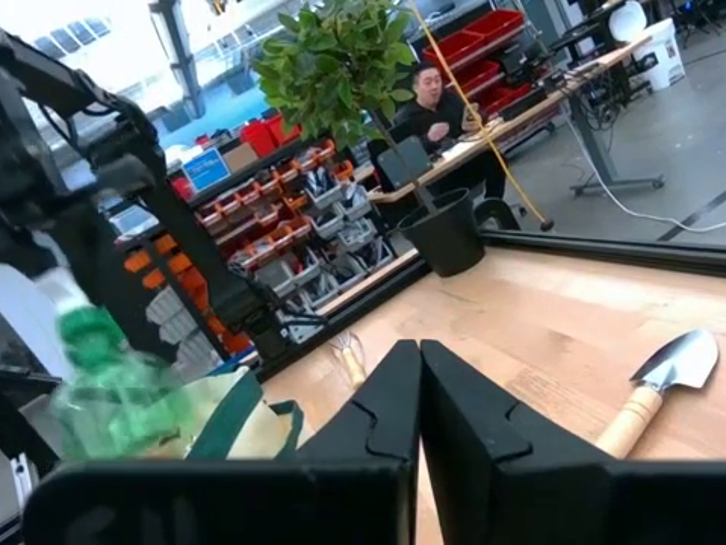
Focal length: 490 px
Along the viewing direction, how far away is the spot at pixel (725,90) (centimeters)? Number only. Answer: 374.8
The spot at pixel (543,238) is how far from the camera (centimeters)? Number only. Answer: 62.6
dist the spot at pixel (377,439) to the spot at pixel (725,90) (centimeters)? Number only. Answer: 485.2
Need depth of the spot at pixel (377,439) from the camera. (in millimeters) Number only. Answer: 62
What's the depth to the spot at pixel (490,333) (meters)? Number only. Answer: 0.520
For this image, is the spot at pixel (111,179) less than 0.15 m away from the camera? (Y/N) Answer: N
